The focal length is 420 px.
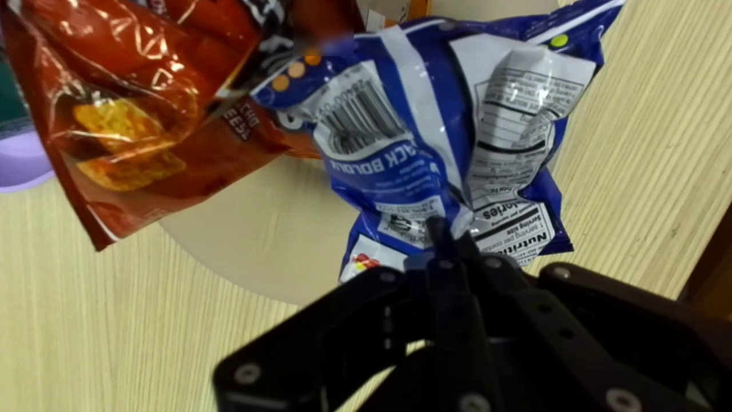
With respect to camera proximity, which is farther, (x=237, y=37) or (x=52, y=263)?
(x=52, y=263)

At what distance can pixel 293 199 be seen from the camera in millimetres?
269

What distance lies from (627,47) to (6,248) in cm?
43.1

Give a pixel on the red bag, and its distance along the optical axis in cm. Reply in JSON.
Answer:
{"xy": [149, 114], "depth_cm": 13.7}

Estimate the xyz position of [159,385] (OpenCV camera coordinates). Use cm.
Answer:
(-16.8, 14.4, 33.7)

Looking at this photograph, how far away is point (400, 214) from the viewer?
0.535ft

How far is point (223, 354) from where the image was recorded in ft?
1.069

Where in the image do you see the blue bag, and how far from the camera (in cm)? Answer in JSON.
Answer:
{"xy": [446, 137], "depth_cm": 14.5}

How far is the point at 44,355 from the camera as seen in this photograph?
328 mm

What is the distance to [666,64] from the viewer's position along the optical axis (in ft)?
0.833

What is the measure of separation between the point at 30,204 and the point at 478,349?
322 millimetres

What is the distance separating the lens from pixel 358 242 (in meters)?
0.177

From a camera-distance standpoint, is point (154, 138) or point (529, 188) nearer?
point (154, 138)

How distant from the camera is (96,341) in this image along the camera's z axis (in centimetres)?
32.3

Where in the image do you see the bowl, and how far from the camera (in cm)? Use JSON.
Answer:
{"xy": [22, 162], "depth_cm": 26.0}

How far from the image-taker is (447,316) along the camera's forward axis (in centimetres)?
9.7

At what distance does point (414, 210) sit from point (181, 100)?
0.292 feet

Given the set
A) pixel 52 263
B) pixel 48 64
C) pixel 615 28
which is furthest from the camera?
pixel 52 263

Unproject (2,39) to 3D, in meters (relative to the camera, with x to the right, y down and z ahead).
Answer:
(-0.109, -0.049, 0.125)

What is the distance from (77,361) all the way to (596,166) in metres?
0.410
